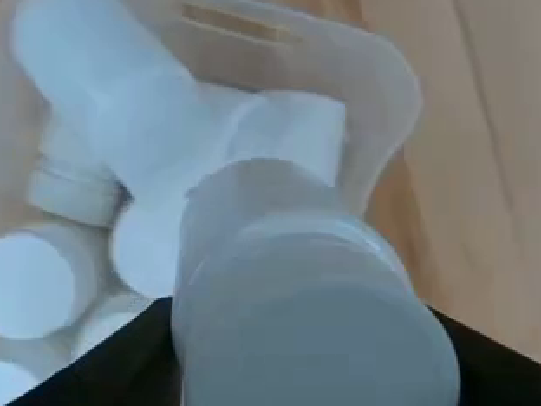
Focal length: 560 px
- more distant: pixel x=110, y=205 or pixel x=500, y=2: Pixel x=500, y=2
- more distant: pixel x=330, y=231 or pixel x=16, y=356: Pixel x=16, y=356
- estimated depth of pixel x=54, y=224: 19.8 cm
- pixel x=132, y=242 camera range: 18.1 cm
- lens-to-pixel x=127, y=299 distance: 18.8 cm
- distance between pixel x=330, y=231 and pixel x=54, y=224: 14.1 cm
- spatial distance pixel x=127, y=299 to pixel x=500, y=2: 22.1 cm
